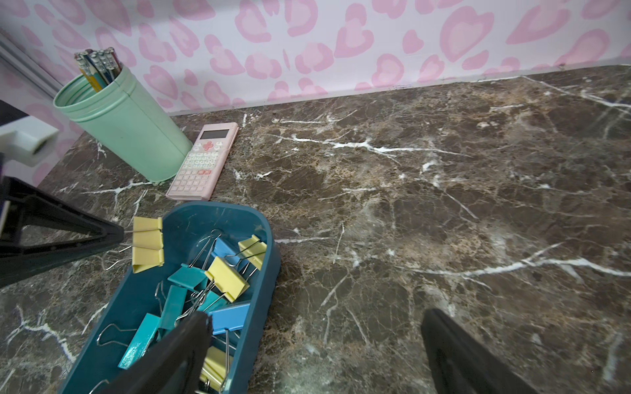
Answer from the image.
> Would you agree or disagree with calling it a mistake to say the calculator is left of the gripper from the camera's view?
disagree
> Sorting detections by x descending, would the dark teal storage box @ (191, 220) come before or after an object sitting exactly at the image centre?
after
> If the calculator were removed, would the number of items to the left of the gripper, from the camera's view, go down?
yes
